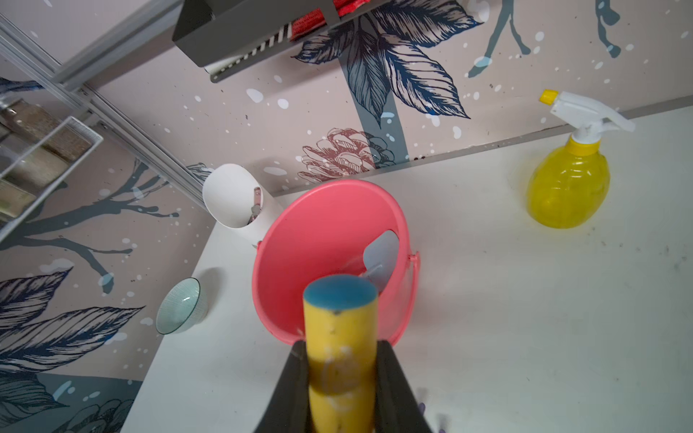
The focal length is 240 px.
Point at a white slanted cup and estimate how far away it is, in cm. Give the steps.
Pixel: (229, 185)
Edge pixels: (222, 225), (255, 179)
Size in the image = sqrt((255 - 222)^2 + (225 - 179)^2) = 57 px
True size ≈ 11.7 cm
Depth = focal length * true size / size in the image = 240 * 11.7 / 57 = 49.3 cm
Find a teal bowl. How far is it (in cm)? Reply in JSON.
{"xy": [184, 304], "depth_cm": 56.4}
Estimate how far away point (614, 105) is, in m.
0.471
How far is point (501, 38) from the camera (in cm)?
42.3
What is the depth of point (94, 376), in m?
0.505
